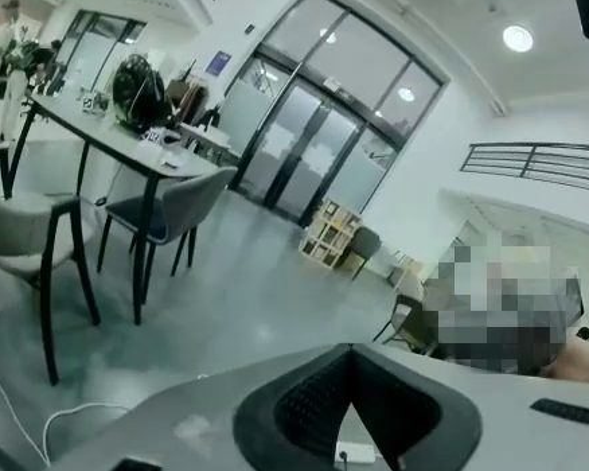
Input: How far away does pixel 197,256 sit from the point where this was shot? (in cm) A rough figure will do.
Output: 164 centimetres.
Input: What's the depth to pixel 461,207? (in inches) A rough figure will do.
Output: 144 inches.
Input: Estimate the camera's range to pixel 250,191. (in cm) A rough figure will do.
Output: 400 centimetres.
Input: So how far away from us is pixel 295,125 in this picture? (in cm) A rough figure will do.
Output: 364 centimetres.
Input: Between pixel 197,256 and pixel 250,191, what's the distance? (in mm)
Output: 2568 millimetres.
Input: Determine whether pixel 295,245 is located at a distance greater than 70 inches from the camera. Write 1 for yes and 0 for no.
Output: 1
